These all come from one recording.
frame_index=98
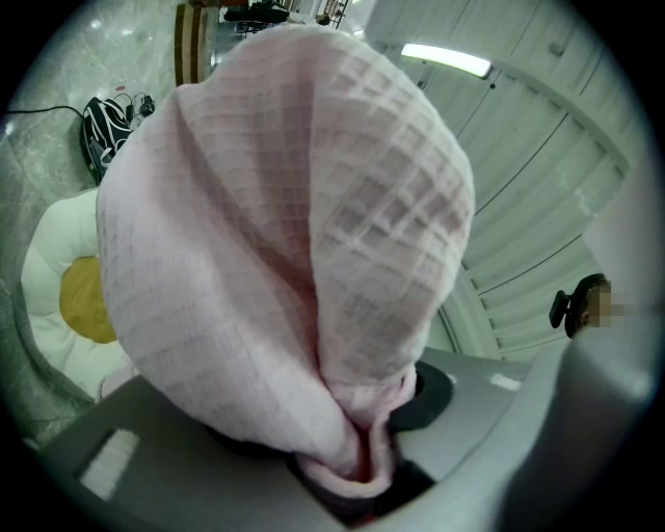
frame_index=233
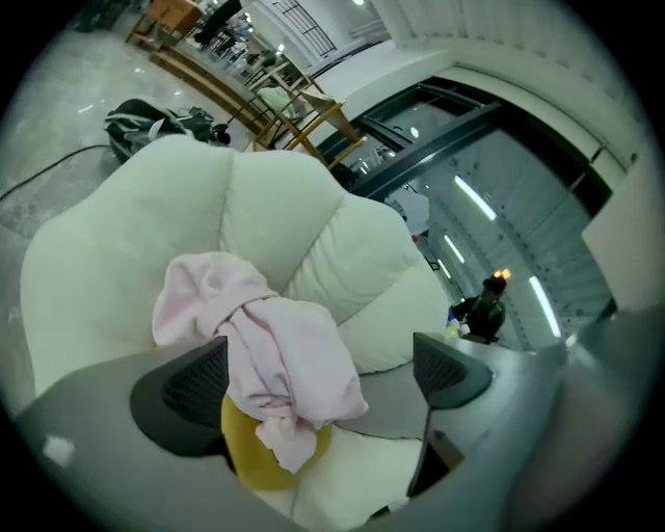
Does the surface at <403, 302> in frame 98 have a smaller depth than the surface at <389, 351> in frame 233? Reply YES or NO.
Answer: YES
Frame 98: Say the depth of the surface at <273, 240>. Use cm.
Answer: about 11.0 cm
